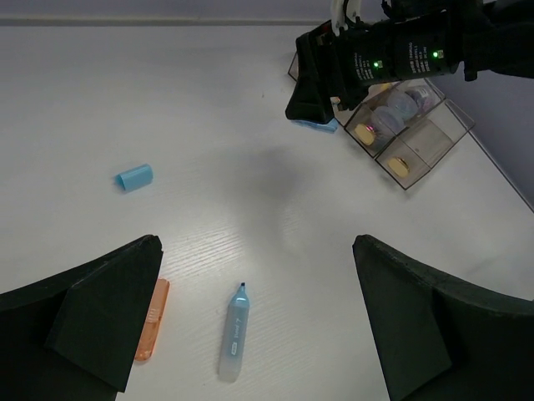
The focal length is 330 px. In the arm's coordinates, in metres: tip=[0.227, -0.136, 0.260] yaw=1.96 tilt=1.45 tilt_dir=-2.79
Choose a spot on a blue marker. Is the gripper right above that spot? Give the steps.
Blue marker: pixel (232, 350)
Going straight down, the gripper lands at: (196, 336)
Gap right in the image ~ 0.039 m
Gap up in the image ~ -0.014 m
Image right, in the arm's axes = (cos(yaw), sin(yaw)) = (cos(1.96), sin(1.96)) = (-0.379, 0.925)
Image up, in the arm's axes = (-sin(yaw), cos(yaw)) = (-0.925, -0.379)
Move = gap right * image right + gap up * image up = 0.039 * (-0.379, 0.925) + (-0.014) * (-0.925, -0.379) = (-0.002, 0.041) m
Goal = tip + move = (0.227, -0.136) + (-0.002, 0.041) = (0.225, -0.095) m
Length of the move = sqrt((-0.002)**2 + 0.041**2) = 0.041 m
Lined up (within 0.02 m)? 0.041 >= 0.02, so no
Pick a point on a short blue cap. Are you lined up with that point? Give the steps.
Short blue cap: pixel (138, 177)
Going straight down, the gripper lands at: (196, 336)
Gap right in the image ~ -0.094 m
Gap up in the image ~ 0.179 m
Image right, in the arm's axes = (cos(yaw), sin(yaw)) = (cos(1.96), sin(1.96)) = (-0.379, 0.925)
Image up, in the arm's axes = (-sin(yaw), cos(yaw)) = (-0.925, -0.379)
Move = gap right * image right + gap up * image up = -0.094 * (-0.379, 0.925) + 0.179 * (-0.925, -0.379) = (-0.130, -0.155) m
Goal = tip + move = (0.227, -0.136) + (-0.130, -0.155) = (0.097, -0.291) m
Length of the move = sqrt((-0.130)**2 + (-0.155)**2) = 0.202 m
Lined up (within 0.02 m)? 0.202 >= 0.02, so no
